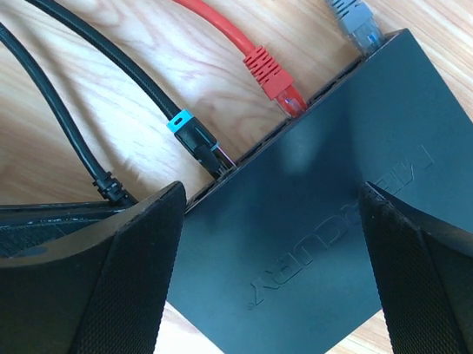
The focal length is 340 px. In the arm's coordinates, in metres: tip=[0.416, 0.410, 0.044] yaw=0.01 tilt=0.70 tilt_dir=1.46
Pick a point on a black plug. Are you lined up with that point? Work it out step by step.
Black plug: pixel (108, 186)
Where the gripper would land if lowered straight down: (271, 190)
Offset right in the picture ≈ -0.073 m
Offset up in the picture ≈ 0.001 m
Picture right, in the arm's axes = (cos(yaw), sin(yaw)) = (cos(0.01), sin(0.01)) = (1.000, 0.010)
Picture up, in the arm's axes = (-sin(yaw), cos(yaw)) = (-0.010, 1.000)
Move = offset right * picture right + offset up * picture up = -0.073 * (1.000, 0.010) + 0.001 * (-0.010, 1.000) = (-0.073, 0.000) m
Target = tip + move = (0.416, 0.410) + (-0.073, 0.000) = (0.343, 0.410) m
Distance to move = sqrt((-0.073)^2 + 0.000^2) = 0.073 m
Lined up (within 0.02 m)? 0.073 >= 0.02, so no
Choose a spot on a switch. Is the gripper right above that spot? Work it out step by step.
Switch: pixel (365, 137)
Where the gripper would land if lowered straight down: (271, 190)
Offset right in the picture ≈ 0.039 m
Offset up in the picture ≈ 0.024 m
Picture right, in the arm's axes = (cos(yaw), sin(yaw)) = (cos(0.01), sin(0.01)) = (1.000, 0.010)
Picture up, in the arm's axes = (-sin(yaw), cos(yaw)) = (-0.010, 1.000)
Move = offset right * picture right + offset up * picture up = 0.039 * (1.000, 0.010) + 0.024 * (-0.010, 1.000) = (0.039, 0.024) m
Target = tip + move = (0.416, 0.410) + (0.039, 0.024) = (0.455, 0.434) m
Distance to move = sqrt(0.039^2 + 0.024^2) = 0.046 m
Lined up (within 0.02 m)? 0.046 >= 0.02, so no
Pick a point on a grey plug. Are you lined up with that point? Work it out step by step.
Grey plug: pixel (349, 7)
Where the gripper would land if lowered straight down: (271, 190)
Offset right in the picture ≈ 0.033 m
Offset up in the picture ≈ 0.078 m
Picture right, in the arm's axes = (cos(yaw), sin(yaw)) = (cos(0.01), sin(0.01)) = (1.000, 0.010)
Picture up, in the arm's axes = (-sin(yaw), cos(yaw)) = (-0.010, 1.000)
Move = offset right * picture right + offset up * picture up = 0.033 * (1.000, 0.010) + 0.078 * (-0.010, 1.000) = (0.032, 0.078) m
Target = tip + move = (0.416, 0.410) + (0.032, 0.078) = (0.448, 0.488) m
Distance to move = sqrt(0.032^2 + 0.078^2) = 0.084 m
Lined up (within 0.02 m)? 0.084 >= 0.02, so no
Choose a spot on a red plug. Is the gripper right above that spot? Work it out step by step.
Red plug: pixel (270, 76)
Where the gripper would land if lowered straight down: (271, 190)
Offset right in the picture ≈ -0.001 m
Offset up in the picture ≈ 0.049 m
Picture right, in the arm's axes = (cos(yaw), sin(yaw)) = (cos(0.01), sin(0.01)) = (1.000, 0.010)
Picture up, in the arm's axes = (-sin(yaw), cos(yaw)) = (-0.010, 1.000)
Move = offset right * picture right + offset up * picture up = -0.001 * (1.000, 0.010) + 0.049 * (-0.010, 1.000) = (-0.001, 0.049) m
Target = tip + move = (0.416, 0.410) + (-0.001, 0.049) = (0.415, 0.459) m
Distance to move = sqrt((-0.001)^2 + 0.049^2) = 0.049 m
Lined up (within 0.02 m)? 0.049 >= 0.02, so no
